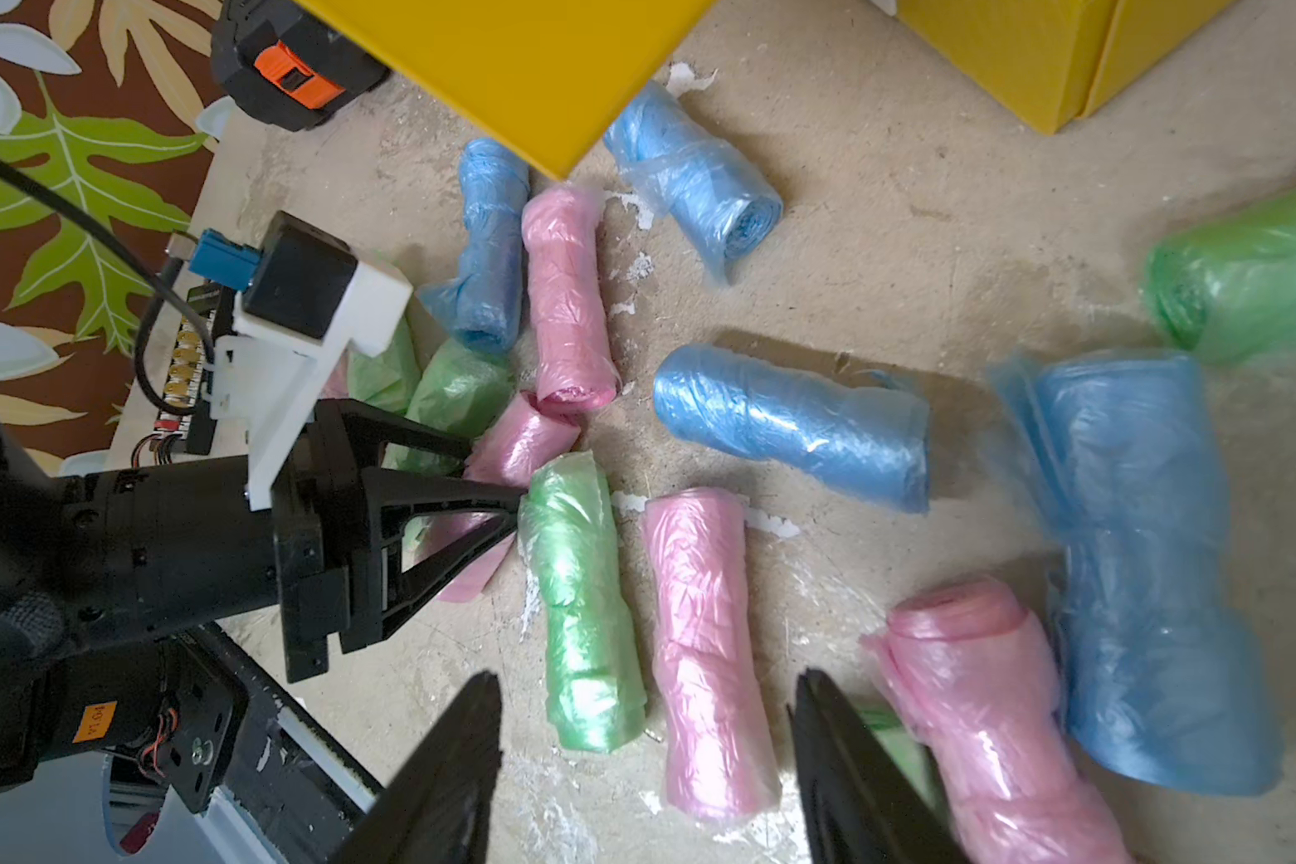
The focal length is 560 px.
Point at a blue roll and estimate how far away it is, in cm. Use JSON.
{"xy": [738, 404], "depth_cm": 20.5}
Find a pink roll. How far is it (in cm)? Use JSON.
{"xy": [721, 782], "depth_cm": 18.5}
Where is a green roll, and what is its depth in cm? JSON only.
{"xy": [566, 515], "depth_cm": 23.7}
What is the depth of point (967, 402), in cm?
20.2
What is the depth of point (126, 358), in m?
0.596
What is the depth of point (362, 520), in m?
0.208
